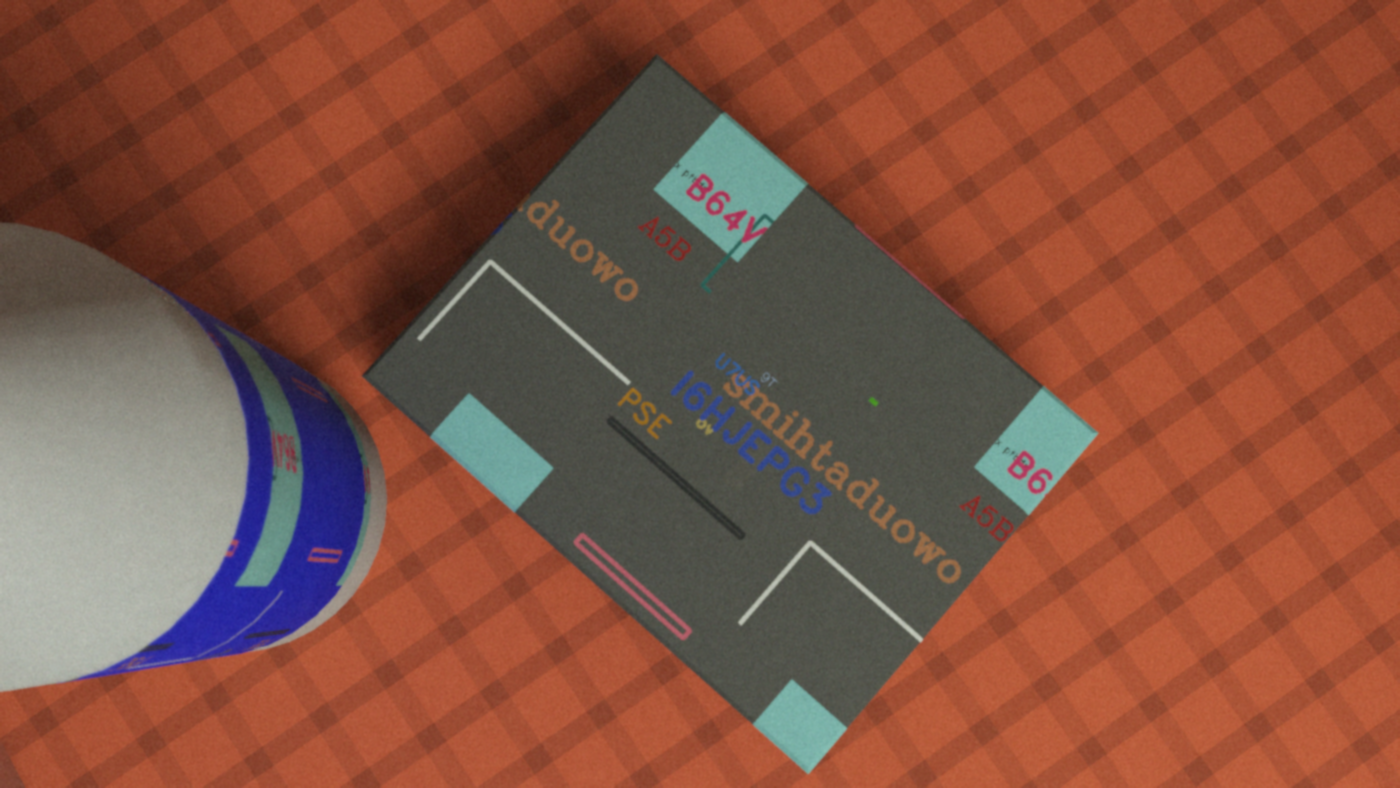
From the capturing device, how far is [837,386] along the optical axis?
25.3 cm

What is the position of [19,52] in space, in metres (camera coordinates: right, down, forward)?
(-0.121, -0.061, 0.285)

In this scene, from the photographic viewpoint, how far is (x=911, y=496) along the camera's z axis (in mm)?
251

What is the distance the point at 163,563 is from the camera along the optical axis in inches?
6.63

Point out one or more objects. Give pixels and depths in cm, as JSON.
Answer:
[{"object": "box", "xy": [731, 410], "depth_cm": 25.2}]

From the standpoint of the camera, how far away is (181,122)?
28.4 centimetres

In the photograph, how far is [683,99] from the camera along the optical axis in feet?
0.845

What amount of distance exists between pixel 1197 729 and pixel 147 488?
0.611 feet

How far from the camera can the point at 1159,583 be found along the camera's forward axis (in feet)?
0.910

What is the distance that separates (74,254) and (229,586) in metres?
0.046

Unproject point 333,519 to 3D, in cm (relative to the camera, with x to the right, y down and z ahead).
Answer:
(-5.4, 1.8, 23.5)

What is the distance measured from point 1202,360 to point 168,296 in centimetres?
17.8

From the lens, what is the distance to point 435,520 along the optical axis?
0.277 metres

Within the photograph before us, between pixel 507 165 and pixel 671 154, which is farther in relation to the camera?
pixel 507 165

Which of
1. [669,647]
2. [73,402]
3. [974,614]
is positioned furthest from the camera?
[974,614]

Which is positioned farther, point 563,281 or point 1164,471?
point 1164,471

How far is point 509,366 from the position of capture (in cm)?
25.2

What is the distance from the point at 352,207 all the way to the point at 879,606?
0.116m
